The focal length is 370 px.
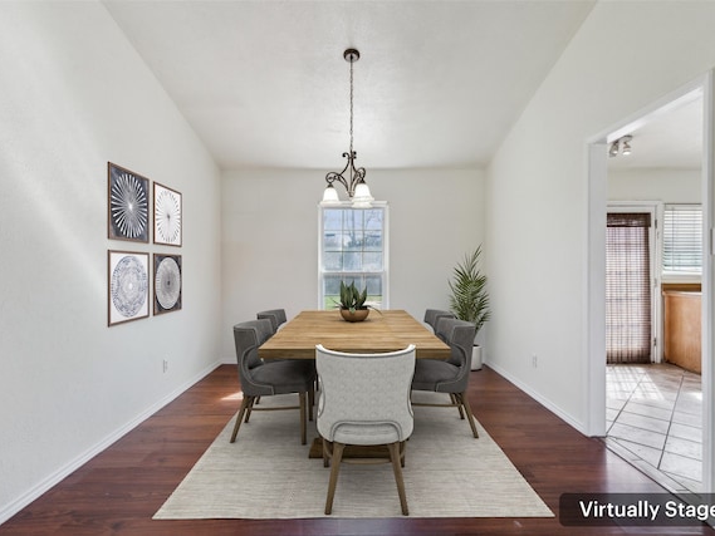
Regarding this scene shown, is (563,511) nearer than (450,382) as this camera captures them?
Yes

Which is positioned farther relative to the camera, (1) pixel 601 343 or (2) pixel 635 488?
(1) pixel 601 343

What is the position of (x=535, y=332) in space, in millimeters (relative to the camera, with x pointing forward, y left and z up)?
(3559, -1723, -619)

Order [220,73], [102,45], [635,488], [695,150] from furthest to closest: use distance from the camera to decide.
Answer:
[695,150], [220,73], [102,45], [635,488]

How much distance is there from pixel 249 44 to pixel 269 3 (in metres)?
0.41

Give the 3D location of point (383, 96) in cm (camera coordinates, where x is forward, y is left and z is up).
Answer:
(354, -26, 166)

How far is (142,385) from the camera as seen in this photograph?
3.03m

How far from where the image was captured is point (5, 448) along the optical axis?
72.4 inches

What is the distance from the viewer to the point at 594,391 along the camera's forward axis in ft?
8.96

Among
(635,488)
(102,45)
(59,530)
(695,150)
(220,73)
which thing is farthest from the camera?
(695,150)

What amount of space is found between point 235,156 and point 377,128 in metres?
1.80

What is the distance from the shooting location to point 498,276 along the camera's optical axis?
14.8 ft

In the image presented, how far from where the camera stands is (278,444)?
8.49ft

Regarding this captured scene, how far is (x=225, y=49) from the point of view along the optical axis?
3003 millimetres

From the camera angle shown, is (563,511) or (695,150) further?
(695,150)

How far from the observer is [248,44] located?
2960 mm

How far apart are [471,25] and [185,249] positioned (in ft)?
10.8

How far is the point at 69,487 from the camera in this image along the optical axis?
2094mm

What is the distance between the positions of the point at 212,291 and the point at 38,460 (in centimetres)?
267

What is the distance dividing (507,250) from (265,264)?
3.01m

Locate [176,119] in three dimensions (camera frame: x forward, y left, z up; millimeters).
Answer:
(3638, 1799, 1474)

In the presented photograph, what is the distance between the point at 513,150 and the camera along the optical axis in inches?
158

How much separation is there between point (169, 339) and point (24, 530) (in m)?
1.83
